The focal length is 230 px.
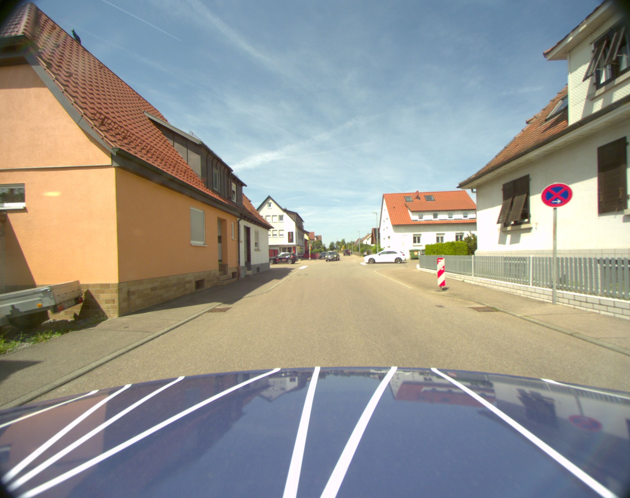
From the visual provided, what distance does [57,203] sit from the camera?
546cm

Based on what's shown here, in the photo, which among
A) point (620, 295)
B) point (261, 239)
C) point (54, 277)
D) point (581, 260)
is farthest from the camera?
point (261, 239)

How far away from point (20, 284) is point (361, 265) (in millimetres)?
21039

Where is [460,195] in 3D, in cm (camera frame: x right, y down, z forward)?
(2039, -746, 3161)

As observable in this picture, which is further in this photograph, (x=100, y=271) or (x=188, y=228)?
(x=188, y=228)

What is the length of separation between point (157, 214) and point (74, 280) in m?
2.48

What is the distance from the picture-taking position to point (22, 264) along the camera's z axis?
549 centimetres

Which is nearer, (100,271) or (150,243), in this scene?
(100,271)

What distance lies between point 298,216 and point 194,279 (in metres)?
40.0

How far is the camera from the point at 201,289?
29.9ft

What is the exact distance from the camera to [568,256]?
6.26 meters

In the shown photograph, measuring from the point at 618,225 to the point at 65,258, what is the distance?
42.7 ft

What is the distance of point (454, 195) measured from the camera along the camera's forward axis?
31.8 metres

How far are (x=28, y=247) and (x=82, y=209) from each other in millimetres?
1608

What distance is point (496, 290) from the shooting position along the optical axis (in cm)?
763

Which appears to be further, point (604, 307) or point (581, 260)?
point (581, 260)

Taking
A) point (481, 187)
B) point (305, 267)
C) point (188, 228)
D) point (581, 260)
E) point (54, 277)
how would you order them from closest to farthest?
1. point (54, 277)
2. point (581, 260)
3. point (188, 228)
4. point (481, 187)
5. point (305, 267)

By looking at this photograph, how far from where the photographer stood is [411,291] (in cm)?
892

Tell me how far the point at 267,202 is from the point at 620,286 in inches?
1663

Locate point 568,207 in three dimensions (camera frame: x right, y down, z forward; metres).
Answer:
(6.12, -0.98, 5.39)

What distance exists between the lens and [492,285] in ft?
25.8

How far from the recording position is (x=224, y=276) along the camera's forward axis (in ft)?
37.3

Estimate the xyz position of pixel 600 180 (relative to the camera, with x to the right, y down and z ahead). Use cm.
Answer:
(706, -168, 554)
